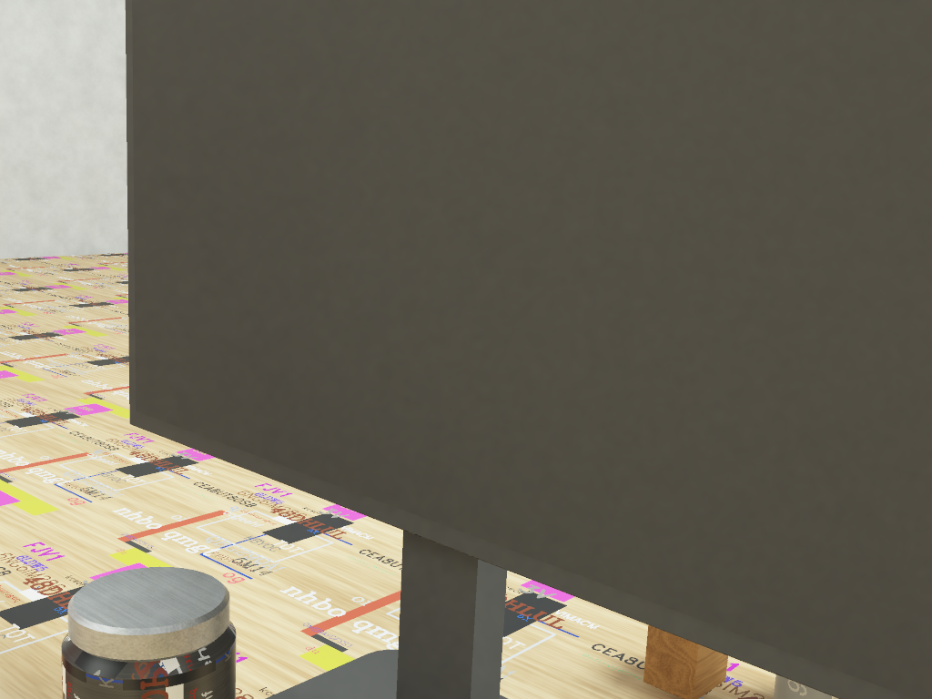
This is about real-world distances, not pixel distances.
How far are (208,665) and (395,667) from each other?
0.831ft

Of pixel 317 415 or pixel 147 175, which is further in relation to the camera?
pixel 147 175

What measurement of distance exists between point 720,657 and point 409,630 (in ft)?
0.756

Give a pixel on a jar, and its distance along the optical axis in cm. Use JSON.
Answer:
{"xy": [150, 637], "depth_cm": 43.6}

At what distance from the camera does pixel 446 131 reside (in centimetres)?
52.1

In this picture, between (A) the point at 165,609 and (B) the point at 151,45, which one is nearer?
(A) the point at 165,609

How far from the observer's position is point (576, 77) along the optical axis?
46.6cm

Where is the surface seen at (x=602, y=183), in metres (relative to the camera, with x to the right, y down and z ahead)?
(0.060, -0.072, 0.463)

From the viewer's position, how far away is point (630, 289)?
46.0cm

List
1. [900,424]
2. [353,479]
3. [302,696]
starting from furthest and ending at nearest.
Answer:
[302,696], [353,479], [900,424]

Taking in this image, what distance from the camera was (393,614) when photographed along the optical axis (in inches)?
30.90

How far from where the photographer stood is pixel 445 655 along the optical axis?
57.6 cm

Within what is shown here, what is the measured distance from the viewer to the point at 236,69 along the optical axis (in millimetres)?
625

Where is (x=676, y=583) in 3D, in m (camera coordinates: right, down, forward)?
(0.091, 0.102, 0.461)

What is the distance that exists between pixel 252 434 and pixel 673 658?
305mm

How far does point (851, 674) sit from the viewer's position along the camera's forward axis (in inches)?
16.22

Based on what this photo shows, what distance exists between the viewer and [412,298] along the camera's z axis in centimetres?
54.9

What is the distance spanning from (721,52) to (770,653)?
24.3 cm
